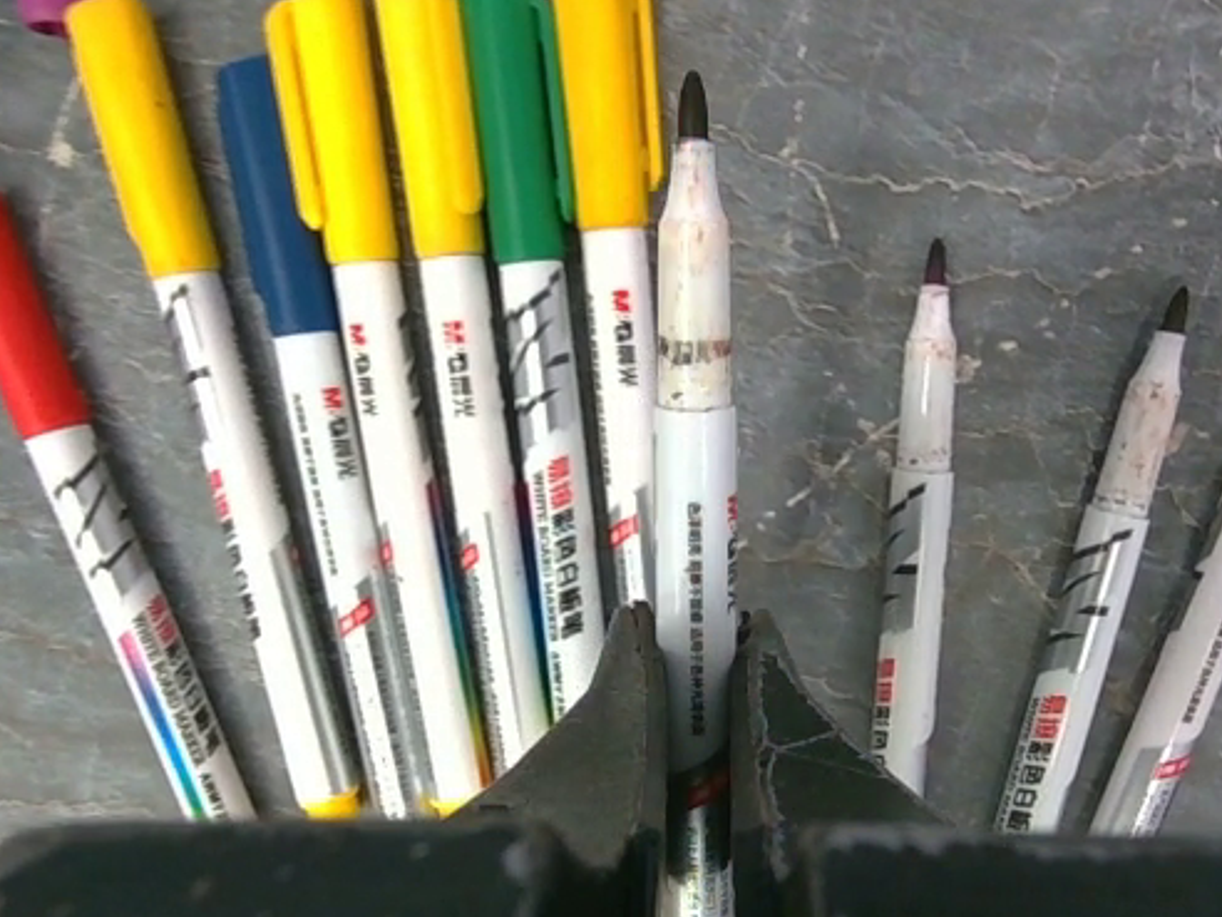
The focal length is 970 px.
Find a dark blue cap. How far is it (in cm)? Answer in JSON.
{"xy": [289, 269], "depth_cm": 15.2}
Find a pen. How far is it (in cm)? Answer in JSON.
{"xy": [117, 58], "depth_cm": 14.6}
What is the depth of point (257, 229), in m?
0.152
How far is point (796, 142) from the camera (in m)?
0.153
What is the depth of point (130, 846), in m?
0.034
